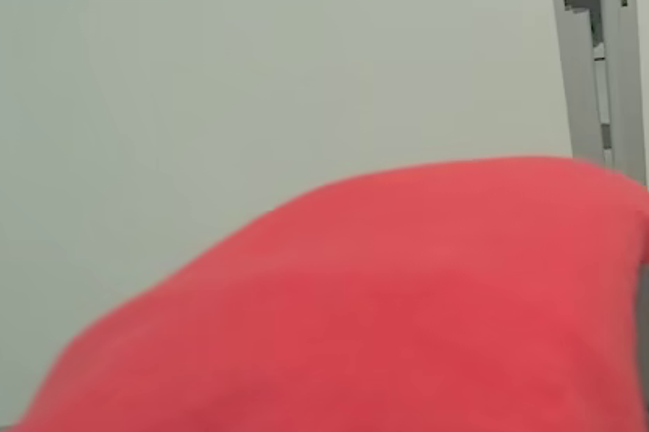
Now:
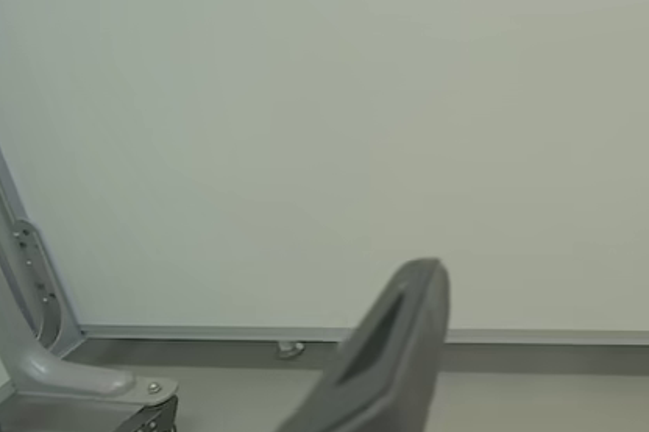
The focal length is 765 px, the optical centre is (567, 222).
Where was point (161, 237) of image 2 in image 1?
out of view
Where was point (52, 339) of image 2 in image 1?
out of view
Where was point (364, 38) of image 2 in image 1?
[108, 98]
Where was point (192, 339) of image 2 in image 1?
out of view
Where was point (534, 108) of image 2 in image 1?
[305, 152]
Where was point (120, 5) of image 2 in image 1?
out of view
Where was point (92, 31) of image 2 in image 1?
out of view
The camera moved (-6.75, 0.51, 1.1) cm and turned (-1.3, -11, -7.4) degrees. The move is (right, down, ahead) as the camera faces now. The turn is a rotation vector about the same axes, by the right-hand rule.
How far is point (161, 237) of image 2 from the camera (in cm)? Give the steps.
Match in image 1: out of view, so can't triangulate
Depth by eye ≈ 95.1 cm
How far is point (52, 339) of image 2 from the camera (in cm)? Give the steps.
Match in image 1: out of view, so can't triangulate
Depth by eye ≈ 99.9 cm
